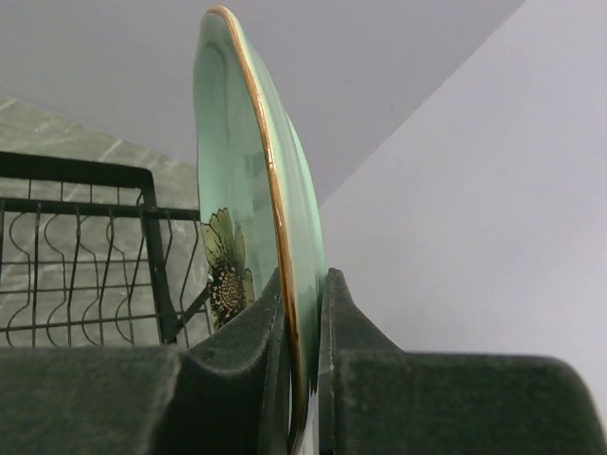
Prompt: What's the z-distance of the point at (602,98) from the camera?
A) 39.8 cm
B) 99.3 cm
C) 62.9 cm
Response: A)

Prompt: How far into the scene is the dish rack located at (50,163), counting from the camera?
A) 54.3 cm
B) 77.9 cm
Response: A)

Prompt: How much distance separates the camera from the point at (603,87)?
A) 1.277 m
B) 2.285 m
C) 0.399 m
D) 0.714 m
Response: C)

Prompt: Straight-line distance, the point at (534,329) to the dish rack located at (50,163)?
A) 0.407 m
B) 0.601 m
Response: B)

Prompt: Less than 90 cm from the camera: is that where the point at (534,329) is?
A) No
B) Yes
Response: B)

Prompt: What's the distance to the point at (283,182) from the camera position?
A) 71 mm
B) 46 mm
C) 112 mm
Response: C)

